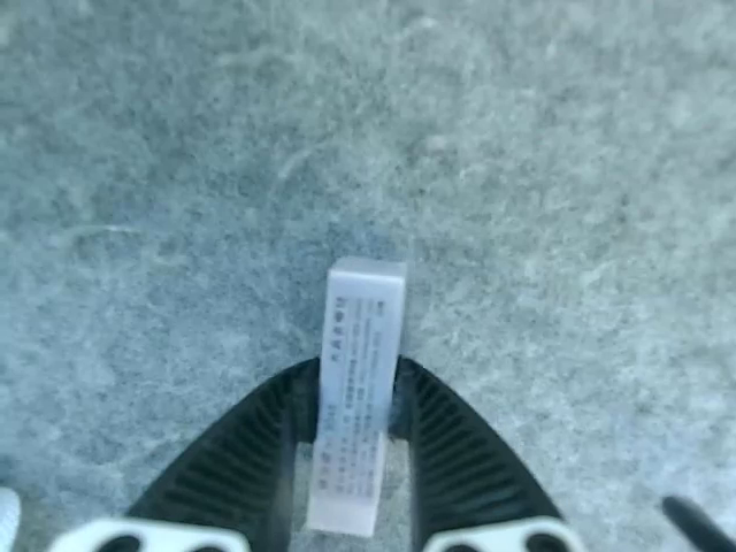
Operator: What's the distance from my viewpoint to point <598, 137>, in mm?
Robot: It's 104 millimeters away.
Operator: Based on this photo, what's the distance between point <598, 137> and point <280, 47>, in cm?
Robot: Straight line: 6.6 centimeters.
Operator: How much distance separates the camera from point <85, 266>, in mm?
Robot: About 117 millimeters.
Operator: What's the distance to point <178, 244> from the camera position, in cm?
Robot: Estimated at 11.4 centimeters.
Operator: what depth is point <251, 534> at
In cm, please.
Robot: Maybe 7.8 centimeters.
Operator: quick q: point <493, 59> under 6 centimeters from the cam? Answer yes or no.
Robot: No.
